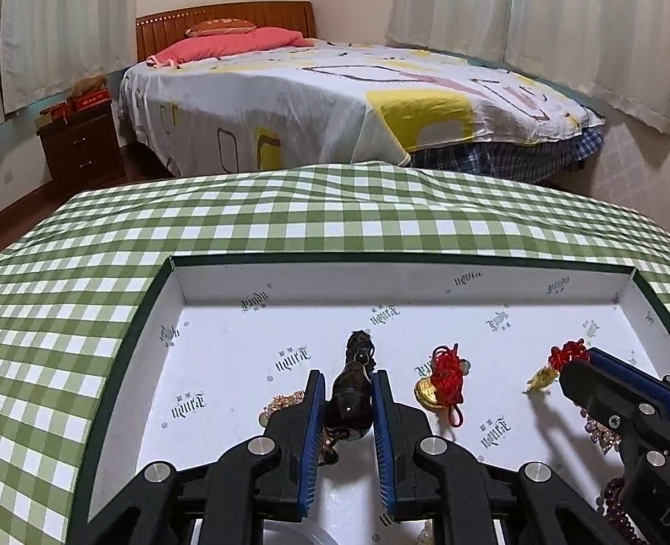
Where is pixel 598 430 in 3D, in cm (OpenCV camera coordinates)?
(14.1, 8.2, 12.6)

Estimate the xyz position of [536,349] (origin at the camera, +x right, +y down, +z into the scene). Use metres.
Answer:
(0.120, 0.044, 0.173)

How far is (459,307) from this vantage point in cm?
19.9

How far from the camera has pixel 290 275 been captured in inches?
7.48

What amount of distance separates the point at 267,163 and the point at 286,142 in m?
0.080

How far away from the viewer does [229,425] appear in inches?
5.55

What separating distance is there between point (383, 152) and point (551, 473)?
1.305ft

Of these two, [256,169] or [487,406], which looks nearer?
[487,406]

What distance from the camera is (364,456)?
131 millimetres

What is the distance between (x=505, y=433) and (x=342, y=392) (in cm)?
9.1

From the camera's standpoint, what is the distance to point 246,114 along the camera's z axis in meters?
0.576

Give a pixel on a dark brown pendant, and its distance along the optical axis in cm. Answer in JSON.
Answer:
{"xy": [349, 408], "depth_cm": 10.4}

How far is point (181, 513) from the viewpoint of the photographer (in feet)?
0.195

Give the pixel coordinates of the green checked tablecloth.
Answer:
[46,301]

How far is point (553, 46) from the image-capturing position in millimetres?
1046

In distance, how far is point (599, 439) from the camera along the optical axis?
0.405 feet

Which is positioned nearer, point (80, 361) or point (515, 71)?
point (80, 361)

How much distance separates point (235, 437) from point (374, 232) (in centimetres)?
17.5

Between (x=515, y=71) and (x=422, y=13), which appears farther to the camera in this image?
(x=422, y=13)
